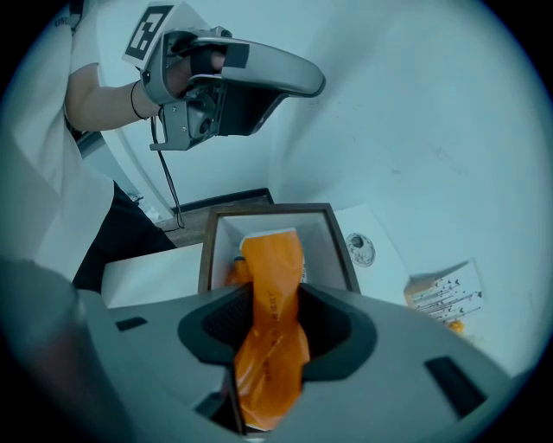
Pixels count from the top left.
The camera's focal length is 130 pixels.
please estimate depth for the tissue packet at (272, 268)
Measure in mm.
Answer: 95 mm
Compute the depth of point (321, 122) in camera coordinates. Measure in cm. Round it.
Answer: 34 cm
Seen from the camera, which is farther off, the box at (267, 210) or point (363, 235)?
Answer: point (363, 235)
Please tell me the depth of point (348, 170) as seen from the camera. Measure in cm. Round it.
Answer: 31 cm
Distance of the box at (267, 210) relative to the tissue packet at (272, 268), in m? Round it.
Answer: 0.06 m
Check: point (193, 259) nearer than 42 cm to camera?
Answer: yes
